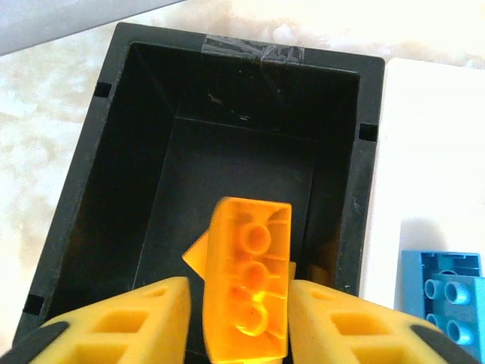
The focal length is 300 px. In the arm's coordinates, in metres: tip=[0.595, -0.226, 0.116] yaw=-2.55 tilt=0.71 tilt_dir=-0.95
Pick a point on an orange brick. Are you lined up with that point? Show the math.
Orange brick: pixel (250, 280)
Spot straight below the gripper: (241, 287)
Error right in the picture ≈ 0.004 m
Error up in the picture ≈ 0.002 m
Picture right, in the arm's axes = (cos(yaw), sin(yaw)) = (cos(-2.55), sin(-2.55)) = (-0.830, -0.558)
Picture up, in the arm's axes = (-sin(yaw), cos(yaw)) = (0.558, -0.830)
Move = error right × picture right + error up × picture up = 0.004 × (-0.830, -0.558) + 0.002 × (0.558, -0.830) = (-0.002, -0.004) m
New position = tip + move = (0.595, -0.226) + (-0.002, -0.004) = (0.593, -0.230) m
Distance to move = √((-0.002)² + (-0.004)²) = 0.004 m
Lined up (within 0.02 m)? 0.004 < 0.02, so yes
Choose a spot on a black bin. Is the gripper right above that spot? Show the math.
Black bin: pixel (91, 159)
Spot straight below the gripper: (241, 287)
Error right in the picture ≈ -0.062 m
Error up in the picture ≈ 0.050 m
Picture right, in the arm's axes = (cos(yaw), sin(yaw)) = (cos(-2.55), sin(-2.55)) = (-0.830, -0.558)
Picture up, in the arm's axes = (-sin(yaw), cos(yaw)) = (0.558, -0.830)
Move = error right × picture right + error up × picture up = -0.062 × (-0.830, -0.558) + 0.050 × (0.558, -0.830) = (0.079, -0.007) m
New position = tip + move = (0.595, -0.226) + (0.079, -0.007) = (0.674, -0.233) m
Distance to move = √(0.079² + (-0.007)²) = 0.079 m
Lined up (within 0.02 m)? 0.079 ≥ 0.02, so no
